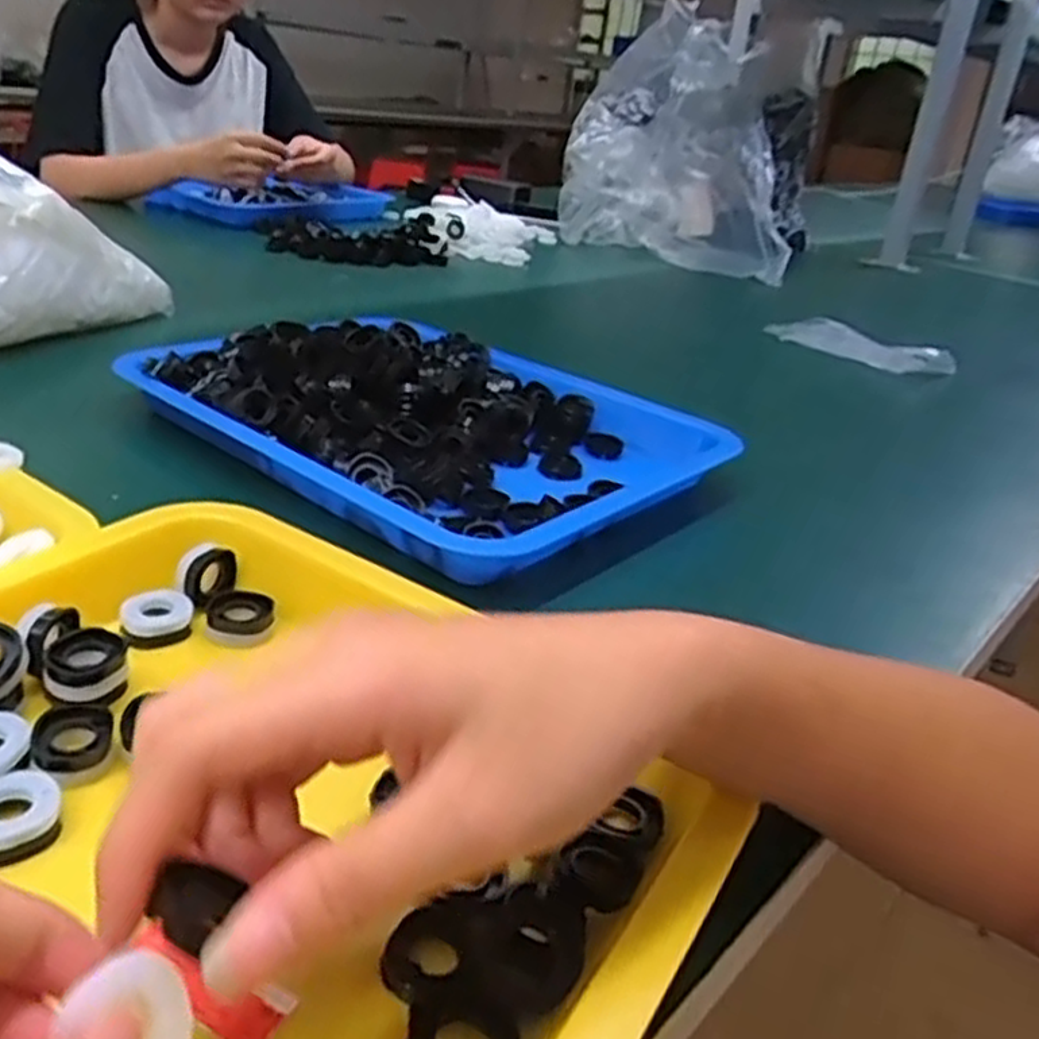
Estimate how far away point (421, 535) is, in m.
0.54
